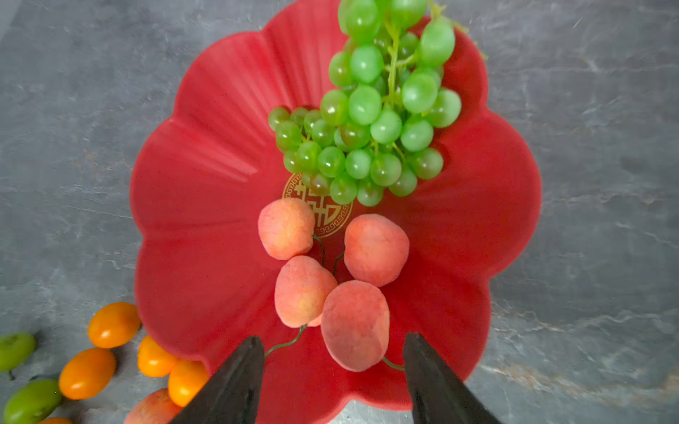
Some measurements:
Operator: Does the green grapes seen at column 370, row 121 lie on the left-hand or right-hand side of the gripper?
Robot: right
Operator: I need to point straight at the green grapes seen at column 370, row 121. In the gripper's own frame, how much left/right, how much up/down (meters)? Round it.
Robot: 0.02 m right and 0.07 m up
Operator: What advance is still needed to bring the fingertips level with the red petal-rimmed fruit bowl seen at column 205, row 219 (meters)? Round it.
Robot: 0.10 m
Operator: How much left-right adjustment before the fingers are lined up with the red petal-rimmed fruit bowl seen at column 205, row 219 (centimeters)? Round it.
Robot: 10 cm left
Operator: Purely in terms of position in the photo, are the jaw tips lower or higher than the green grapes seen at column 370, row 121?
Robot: lower
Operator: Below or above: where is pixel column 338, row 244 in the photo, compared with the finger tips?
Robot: above
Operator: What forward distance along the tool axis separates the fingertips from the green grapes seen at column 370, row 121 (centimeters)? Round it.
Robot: 8 cm
